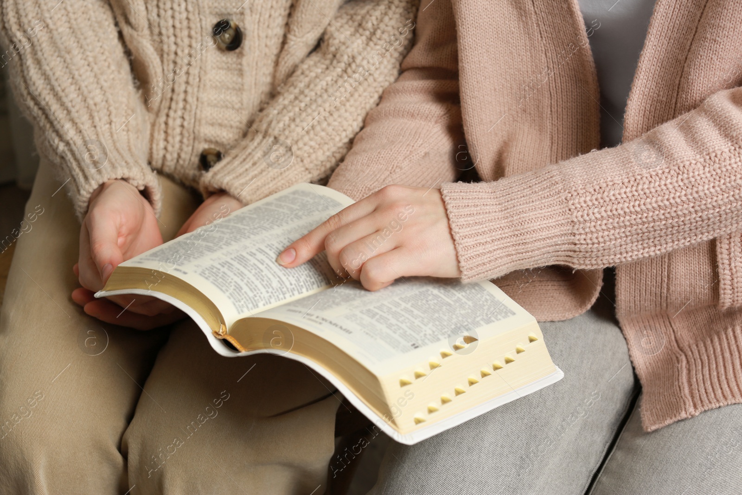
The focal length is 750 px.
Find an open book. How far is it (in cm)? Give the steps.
Pixel: (344, 321)
Opposite edges: (140, 254), (556, 381)
Size in the image = √((556 − 140)² + (381 − 254)²) = 435 px
Real size ≈ 26.0 cm
Depth = focal length × real size / size in the image = 750 × 26.0 / 435 = 44.8 cm
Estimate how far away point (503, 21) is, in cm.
57.7
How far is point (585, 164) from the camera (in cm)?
49.0
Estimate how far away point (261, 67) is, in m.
0.640
